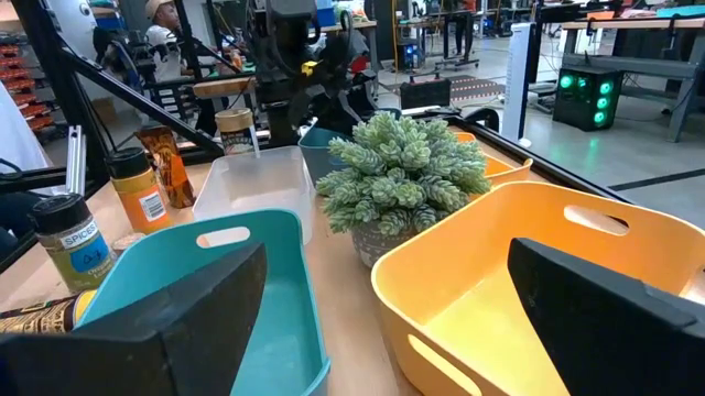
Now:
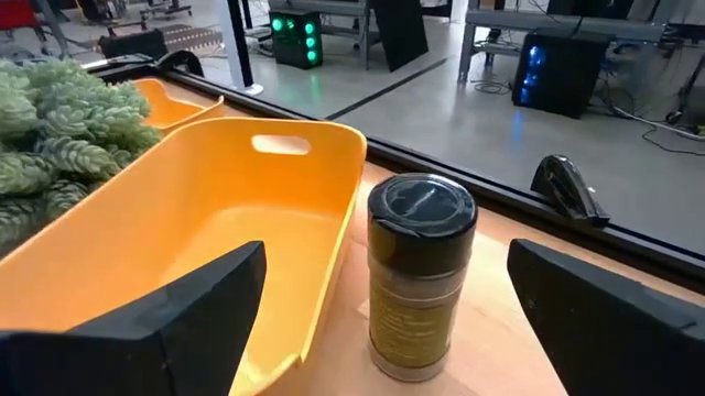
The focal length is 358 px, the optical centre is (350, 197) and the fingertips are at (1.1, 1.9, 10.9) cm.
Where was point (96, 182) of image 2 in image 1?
[442, 210]
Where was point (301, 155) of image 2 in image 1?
[616, 236]
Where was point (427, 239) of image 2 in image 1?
out of view
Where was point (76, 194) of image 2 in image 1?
[433, 216]
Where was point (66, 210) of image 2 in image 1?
[424, 229]
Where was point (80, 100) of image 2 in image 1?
[449, 152]
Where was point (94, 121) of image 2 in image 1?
[454, 168]
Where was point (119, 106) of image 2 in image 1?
[471, 159]
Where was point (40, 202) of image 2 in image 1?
[410, 215]
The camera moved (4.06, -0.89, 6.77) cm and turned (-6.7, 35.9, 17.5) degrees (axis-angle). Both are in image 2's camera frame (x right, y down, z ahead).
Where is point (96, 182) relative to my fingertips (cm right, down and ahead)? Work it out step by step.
Same point in image 1: (442, 210)
Lens distortion: small
With the camera's turn undone = (442, 210) rotated by (6.7, -35.9, -17.5) degrees = (205, 174)
Shift in x = 205 − 96 = 109 px
Pixels from centre = 205 − 350 = -145 px
Depth = (focal length × move right − pixels from centre × move ahead) ÷ shift = (358 × 4.06 − (-145) × 6.77) ÷ 109 = (1453.48 − (-981.65)) ÷ 109 = 2435.13 ÷ 109 = 22.3 cm
Right of the camera ≈ -16.0 cm
Down from the camera ≈ -1.0 cm
From the fingertips = (right, down, depth) − fingertips = (-16.0, -1.0, 22.3) − (1.1, 1.9, 10.9) = (-17.1, -2.9, 11.4) cm
Would closing now pinch that exact spot? no
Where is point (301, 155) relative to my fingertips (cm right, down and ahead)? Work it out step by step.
Same point in image 1: (616, 236)
Lens distortion: small
With the camera's turn undone = (616, 236) rotated by (6.7, -35.9, -17.5) degrees = (351, 155)
Shift in x = 351 − 301 = 50 px
Pixels from centre = 351 − 350 = 1 px
Depth = (focal length × move right − pixels from centre × move ahead) ÷ shift = (358 × 4.06 − 1 × 6.77) ÷ 50 = (1453.48 − 6.77) ÷ 50 = 1446.71 ÷ 50 = 28.9 cm
Right of the camera = (x − centre x) × depth ÷ focal length = (301 − 350) × 28.9 ÷ 358 = -4.0 cm
Down from the camera = (y − centre y) × depth ÷ focal length = (155 − 197) × 28.9 ÷ 358 = -3.4 cm
From the fingertips = (right, down, depth) − fingertips = (-4.0, -3.4, 28.9) − (1.1, 1.9, 10.9) = (-5.1, -5.3, 18.0) cm
Would closing now pinch that exact spot? no
